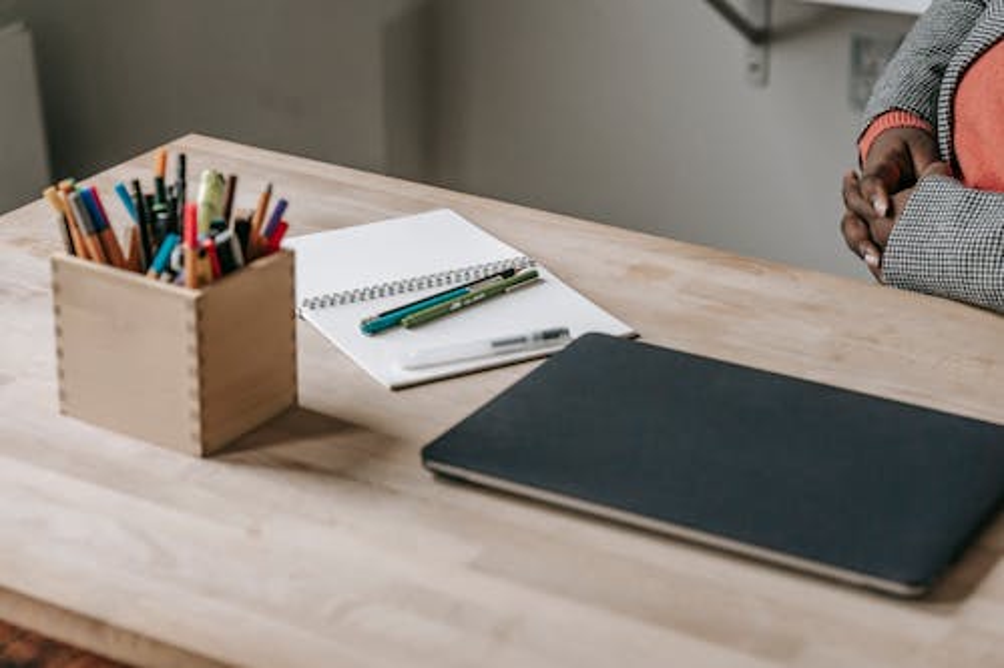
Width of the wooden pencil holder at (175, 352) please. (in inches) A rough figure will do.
4 in
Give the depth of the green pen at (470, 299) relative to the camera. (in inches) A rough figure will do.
75 in
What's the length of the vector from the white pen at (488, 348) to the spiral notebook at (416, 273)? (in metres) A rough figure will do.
0.15 m
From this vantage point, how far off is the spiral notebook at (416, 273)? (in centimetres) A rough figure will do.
195 cm
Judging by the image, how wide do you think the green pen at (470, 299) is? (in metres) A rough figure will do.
0.01 m
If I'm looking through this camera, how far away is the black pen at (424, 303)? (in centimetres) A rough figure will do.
188 cm
